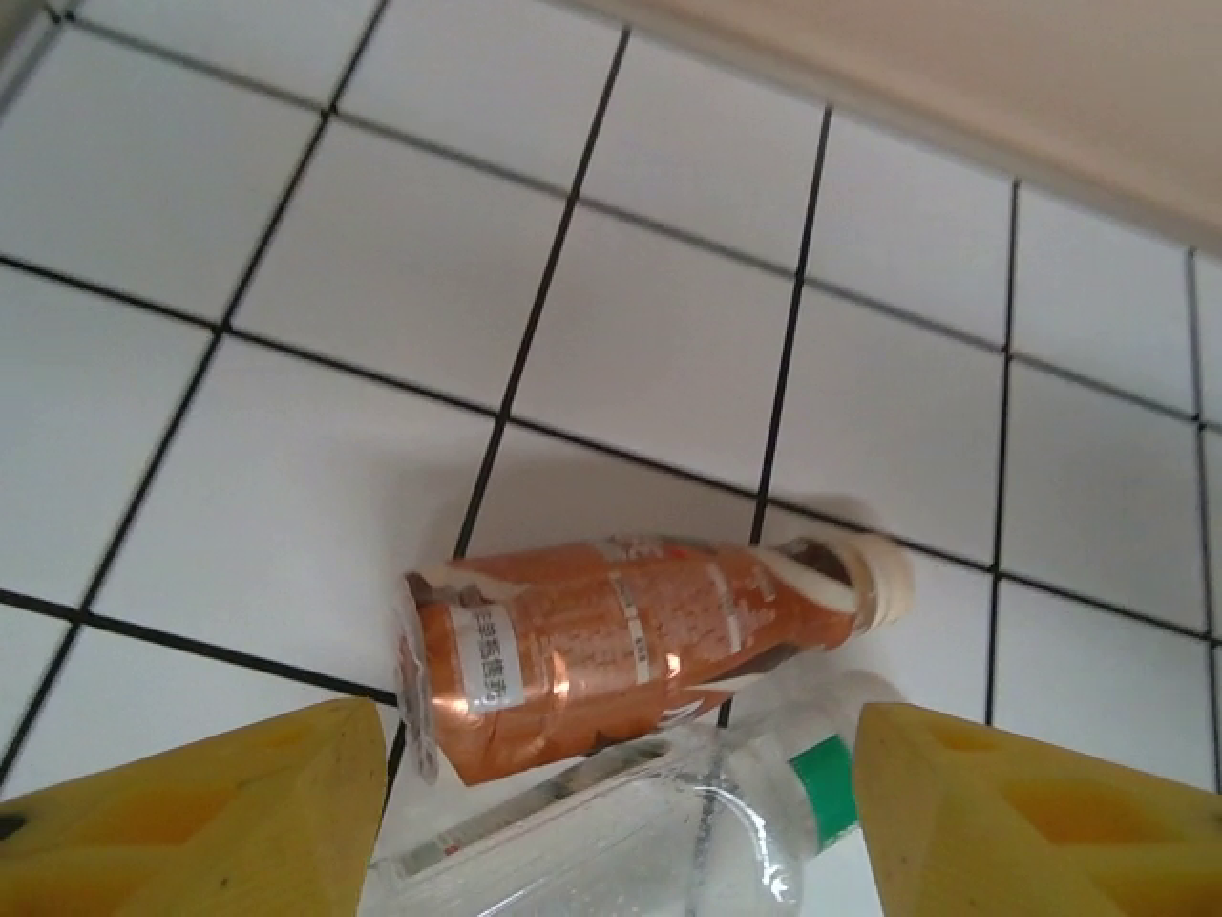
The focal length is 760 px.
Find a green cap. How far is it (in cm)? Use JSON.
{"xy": [825, 765], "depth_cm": 20.9}
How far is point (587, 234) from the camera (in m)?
0.30
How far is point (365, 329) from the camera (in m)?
0.27
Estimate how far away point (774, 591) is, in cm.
22.3
